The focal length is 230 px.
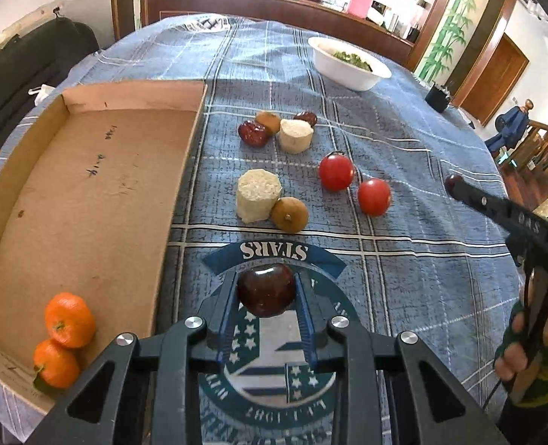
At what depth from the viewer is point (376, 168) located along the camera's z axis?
23.5 cm

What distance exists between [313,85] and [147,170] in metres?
0.264

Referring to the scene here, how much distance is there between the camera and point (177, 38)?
33.0cm

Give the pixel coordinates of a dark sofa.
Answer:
[21,69]

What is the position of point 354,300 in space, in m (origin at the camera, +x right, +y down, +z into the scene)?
(0.061, 0.059, 0.161)

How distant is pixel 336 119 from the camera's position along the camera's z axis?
10.58 inches

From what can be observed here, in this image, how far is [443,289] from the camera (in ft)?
0.585

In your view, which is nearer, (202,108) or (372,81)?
(202,108)

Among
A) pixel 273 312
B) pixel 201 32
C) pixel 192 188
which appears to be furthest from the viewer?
pixel 201 32

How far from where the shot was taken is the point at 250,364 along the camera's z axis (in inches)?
4.99

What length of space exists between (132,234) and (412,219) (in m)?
0.257

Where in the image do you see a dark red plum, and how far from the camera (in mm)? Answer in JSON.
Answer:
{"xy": [267, 288], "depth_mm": 107}

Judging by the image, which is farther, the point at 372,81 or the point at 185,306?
the point at 372,81

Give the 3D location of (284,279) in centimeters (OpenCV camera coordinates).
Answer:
(0.5, 2.8, 11.1)

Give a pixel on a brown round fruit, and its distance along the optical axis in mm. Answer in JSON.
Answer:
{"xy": [290, 214], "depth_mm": 162}

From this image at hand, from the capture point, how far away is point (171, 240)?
0.513 feet

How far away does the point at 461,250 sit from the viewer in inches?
8.21

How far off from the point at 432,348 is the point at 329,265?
0.128 meters

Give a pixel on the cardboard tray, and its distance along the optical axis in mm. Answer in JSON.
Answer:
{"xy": [70, 197], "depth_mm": 145}

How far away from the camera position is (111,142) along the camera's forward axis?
182 millimetres

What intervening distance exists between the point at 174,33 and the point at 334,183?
0.458m
